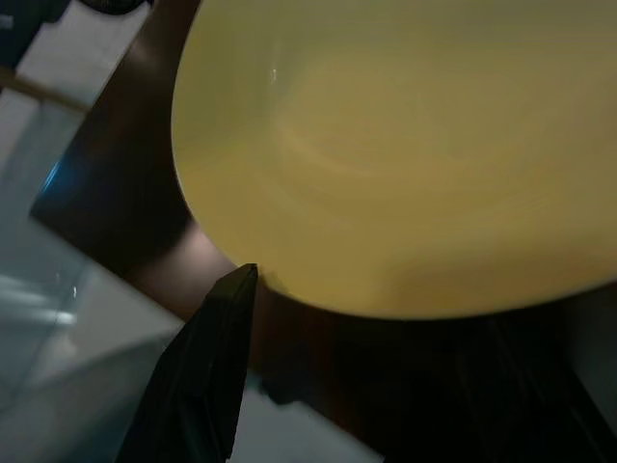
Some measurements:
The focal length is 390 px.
the surface at (x=317, y=61) camera distance:
0.151 meters
the surface at (x=285, y=256) depth estimate:
0.116 meters
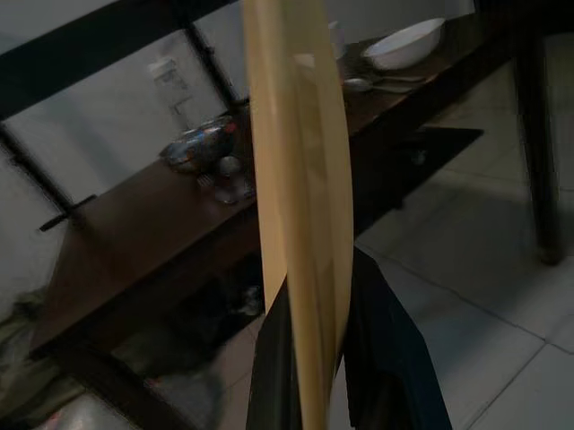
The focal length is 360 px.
the surface at (x=483, y=351) camera distance:
0.844 meters
the surface at (x=430, y=81) depth estimate:
0.577 meters
